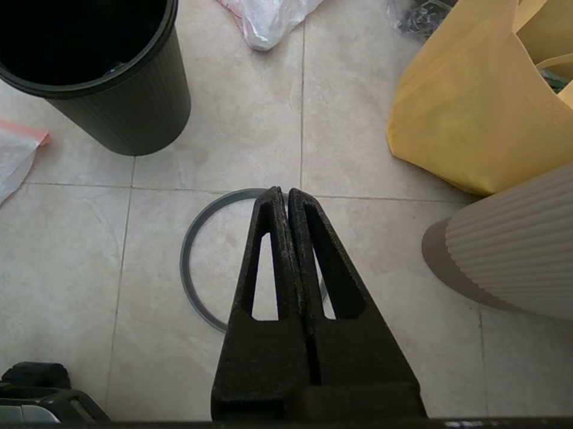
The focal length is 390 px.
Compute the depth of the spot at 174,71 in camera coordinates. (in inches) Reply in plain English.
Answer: Depth: 20.8 in.
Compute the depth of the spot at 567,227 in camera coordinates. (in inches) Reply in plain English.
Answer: Depth: 15.4 in.
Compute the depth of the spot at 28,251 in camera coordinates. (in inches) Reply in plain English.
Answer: Depth: 24.7 in.
